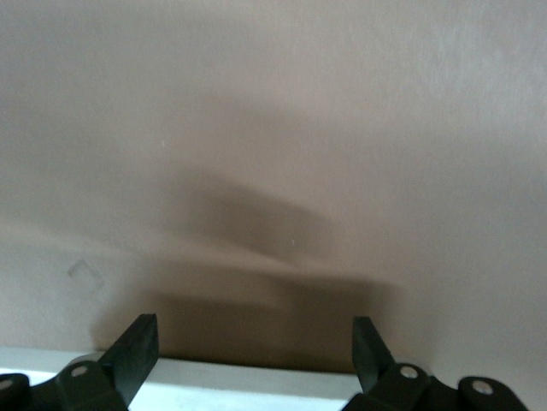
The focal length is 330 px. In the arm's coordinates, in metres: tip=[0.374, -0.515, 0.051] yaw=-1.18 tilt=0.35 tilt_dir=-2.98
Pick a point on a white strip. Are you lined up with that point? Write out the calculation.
White strip: at (257, 382)
Spot straight below the gripper: (267, 266)
Gap right in the image ~ -0.009 m
Gap up in the image ~ -0.095 m
Image right, in the arm's axes = (cos(yaw), sin(yaw)) = (cos(-1.18), sin(-1.18)) = (0.381, -0.925)
Image up, in the arm's axes = (-sin(yaw), cos(yaw)) = (0.925, 0.381)
Move = gap right * image right + gap up * image up = -0.009 * (0.381, -0.925) + (-0.095) * (0.925, 0.381) = (-0.091, -0.028) m
Goal = tip + move = (0.374, -0.515) + (-0.091, -0.028) = (0.283, -0.543) m
Distance to move = sqrt((-0.091)**2 + (-0.028)**2) = 0.095 m
Lined up (within 0.02 m)? 0.095 >= 0.02, so no
